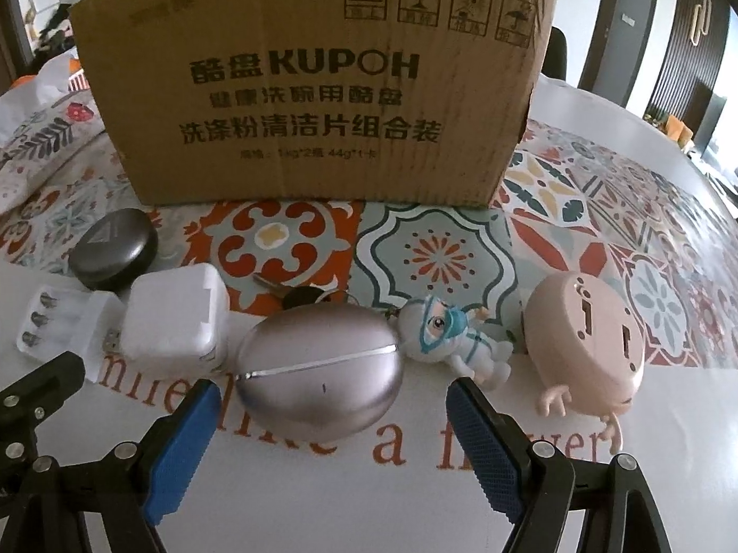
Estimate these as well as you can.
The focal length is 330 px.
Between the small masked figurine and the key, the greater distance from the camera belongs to the key.
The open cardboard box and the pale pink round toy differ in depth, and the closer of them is the pale pink round toy.
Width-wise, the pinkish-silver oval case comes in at 59 millimetres.
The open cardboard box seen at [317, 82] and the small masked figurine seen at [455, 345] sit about 126 millimetres from each other.
